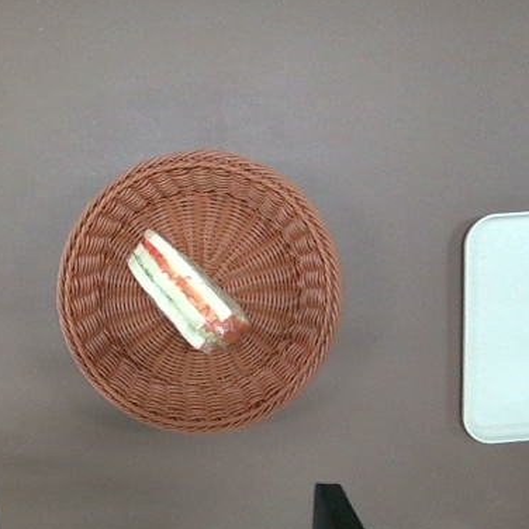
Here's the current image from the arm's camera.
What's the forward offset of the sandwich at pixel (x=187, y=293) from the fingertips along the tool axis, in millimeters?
356 millimeters forward.
